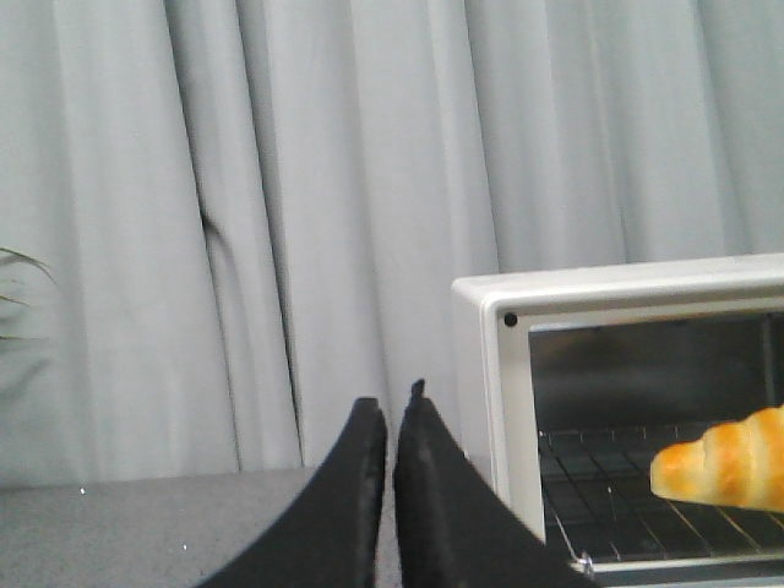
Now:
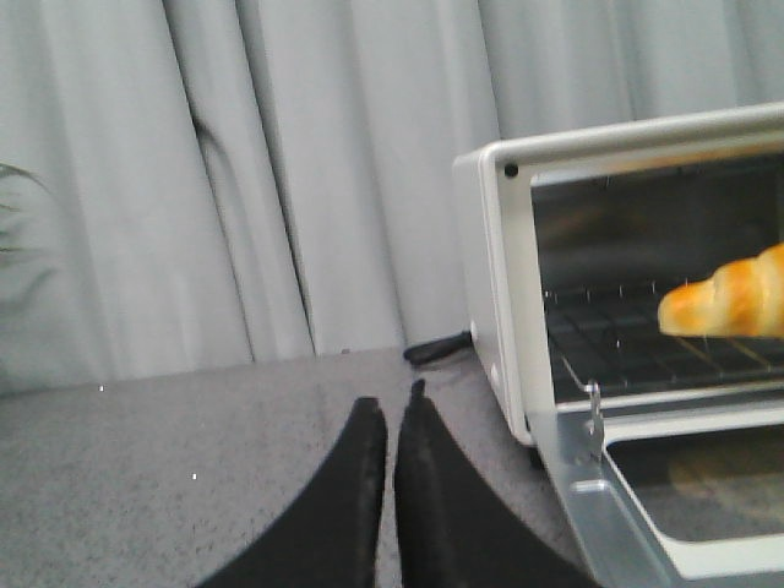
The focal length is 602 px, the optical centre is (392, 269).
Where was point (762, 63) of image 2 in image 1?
[752, 198]
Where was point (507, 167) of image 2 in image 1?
[507, 316]
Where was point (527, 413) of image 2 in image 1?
hidden
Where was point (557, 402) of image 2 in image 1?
hidden
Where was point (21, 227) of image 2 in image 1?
[21, 315]
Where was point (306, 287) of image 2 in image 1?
[300, 391]
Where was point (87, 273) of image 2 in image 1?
[80, 366]
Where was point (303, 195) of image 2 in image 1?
[303, 299]
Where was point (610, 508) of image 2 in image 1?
out of view
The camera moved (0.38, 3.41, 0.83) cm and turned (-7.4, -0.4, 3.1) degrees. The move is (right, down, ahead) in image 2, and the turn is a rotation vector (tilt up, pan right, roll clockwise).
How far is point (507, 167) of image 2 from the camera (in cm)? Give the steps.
In image 1: (507, 316)
Lens distortion: small
Corrected for the turn = (507, 316) rotated by (7.4, 0.4, -3.1) degrees = (512, 232)
Disparity in y = 232 − 167 = 65 px
Pixels from centre = 232 − 269 = -37 px
Depth = (focal length × move down − pixels from centre × move ahead) / disparity = (602 × 3.41 − (-37) × 0.83) / 65 = (2052.82 − (-30.71)) / 65 = 2083.53 / 65 = 32.1 cm
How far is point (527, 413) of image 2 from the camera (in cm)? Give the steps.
In image 1: hidden, so can't triangulate
Depth ≈ 35.0 cm
